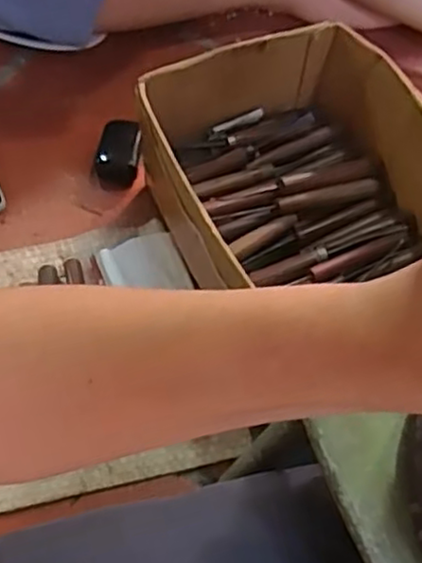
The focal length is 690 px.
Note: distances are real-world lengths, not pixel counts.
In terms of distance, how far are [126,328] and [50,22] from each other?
2.381 feet

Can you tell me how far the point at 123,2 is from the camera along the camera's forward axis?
84.3 centimetres

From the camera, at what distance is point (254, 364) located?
20.4 centimetres

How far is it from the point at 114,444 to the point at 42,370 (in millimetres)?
37

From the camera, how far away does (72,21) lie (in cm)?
84.9

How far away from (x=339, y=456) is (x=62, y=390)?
0.194 m

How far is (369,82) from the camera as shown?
2.361 feet

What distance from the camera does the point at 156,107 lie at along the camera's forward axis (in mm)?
677

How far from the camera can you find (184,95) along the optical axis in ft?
2.257

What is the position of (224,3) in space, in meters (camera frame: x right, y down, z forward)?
(0.016, -0.350, 0.900)

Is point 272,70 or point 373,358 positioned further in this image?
point 272,70

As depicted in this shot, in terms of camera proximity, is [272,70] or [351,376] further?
[272,70]

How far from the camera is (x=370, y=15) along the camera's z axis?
0.931 metres

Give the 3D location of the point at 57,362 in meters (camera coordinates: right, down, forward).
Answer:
(-0.052, 0.028, 0.228)

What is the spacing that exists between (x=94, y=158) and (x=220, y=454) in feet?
1.231

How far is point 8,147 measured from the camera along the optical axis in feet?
2.676

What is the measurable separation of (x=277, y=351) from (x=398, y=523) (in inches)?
7.68

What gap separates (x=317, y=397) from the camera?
8.04 inches

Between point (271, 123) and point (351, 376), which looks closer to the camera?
point (351, 376)

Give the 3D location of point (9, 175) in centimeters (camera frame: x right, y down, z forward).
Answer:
(-23.4, -12.2, 80.4)

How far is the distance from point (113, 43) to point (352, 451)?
2.258 ft
